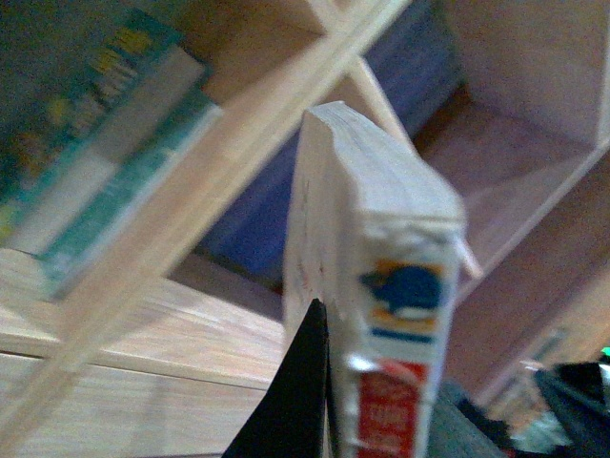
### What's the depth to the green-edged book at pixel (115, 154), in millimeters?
355 millimeters

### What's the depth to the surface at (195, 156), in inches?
12.9 inches

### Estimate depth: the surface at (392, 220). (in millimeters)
62 millimeters

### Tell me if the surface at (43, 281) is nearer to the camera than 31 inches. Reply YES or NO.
YES

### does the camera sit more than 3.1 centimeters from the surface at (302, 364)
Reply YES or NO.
YES

